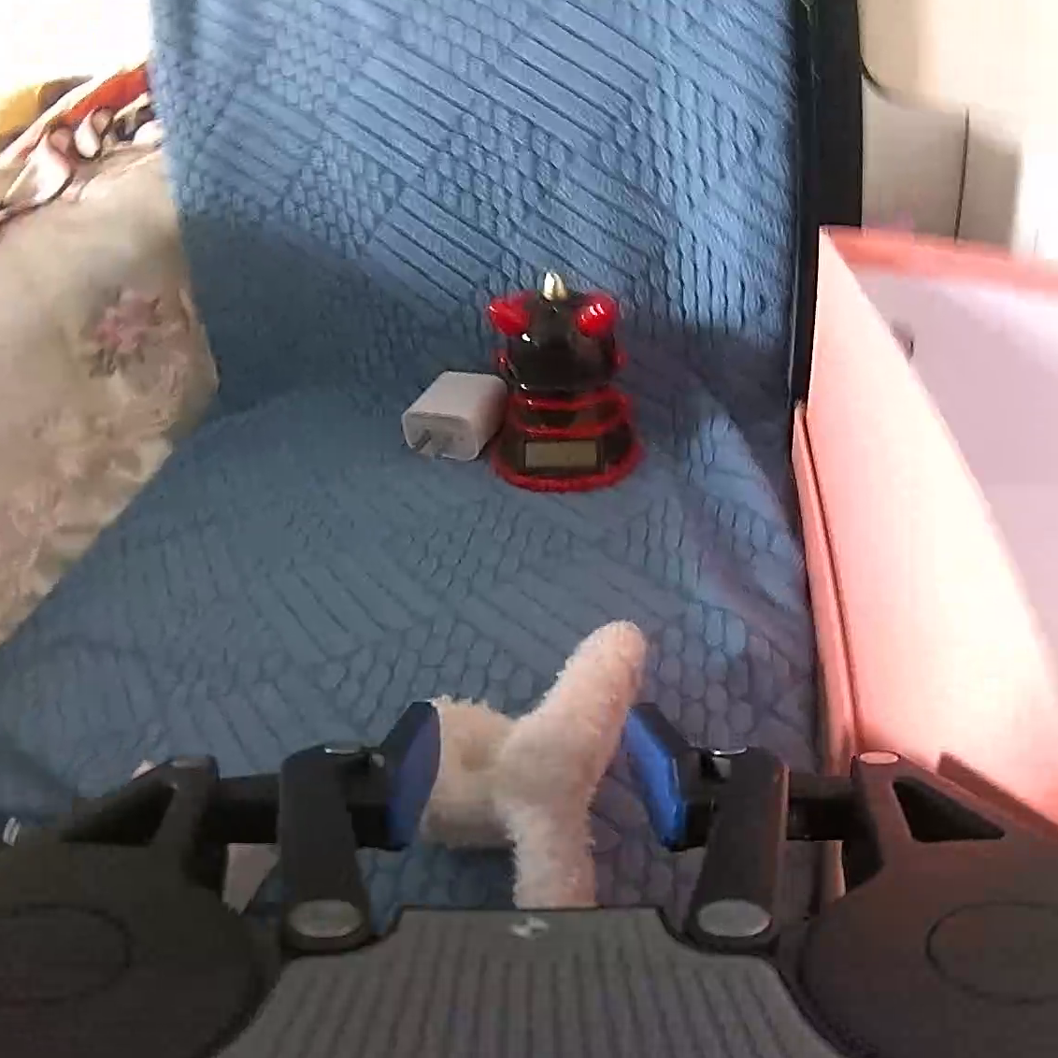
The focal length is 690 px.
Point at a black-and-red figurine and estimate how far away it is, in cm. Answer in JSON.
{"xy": [569, 428], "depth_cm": 32.6}
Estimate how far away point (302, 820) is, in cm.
7.3
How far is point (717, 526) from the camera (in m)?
0.294
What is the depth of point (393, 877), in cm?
18.6
